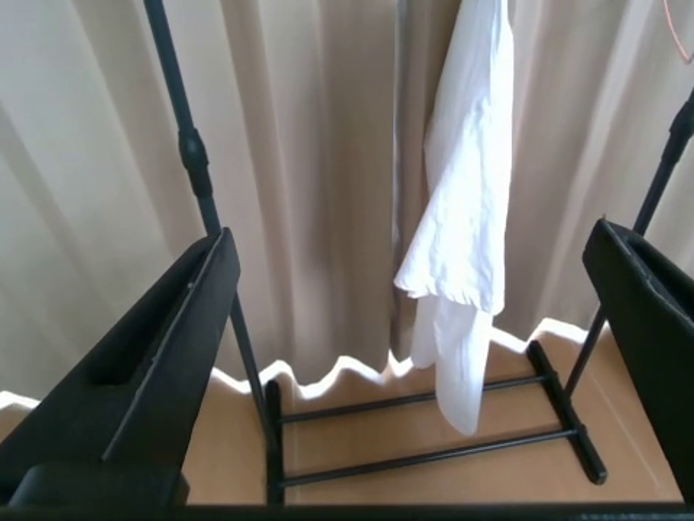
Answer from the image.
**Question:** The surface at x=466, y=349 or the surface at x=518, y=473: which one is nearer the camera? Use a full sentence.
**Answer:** Looking at the surface at x=466, y=349 and the surface at x=518, y=473, the camera sits closer to the surface at x=466, y=349.

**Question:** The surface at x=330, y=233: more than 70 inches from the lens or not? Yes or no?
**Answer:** no

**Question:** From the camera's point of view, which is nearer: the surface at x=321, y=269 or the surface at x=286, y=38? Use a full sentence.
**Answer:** Out of the surface at x=321, y=269 and the surface at x=286, y=38, closest to the camera is the surface at x=286, y=38.

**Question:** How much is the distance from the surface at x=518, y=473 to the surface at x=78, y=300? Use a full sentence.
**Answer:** The surface at x=78, y=300 lies at a distance from the surface at x=518, y=473 of about 43.1 inches.

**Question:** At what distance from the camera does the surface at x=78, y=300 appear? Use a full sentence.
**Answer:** From the viewpoint of this photo, the surface at x=78, y=300 is 42.9 inches away.

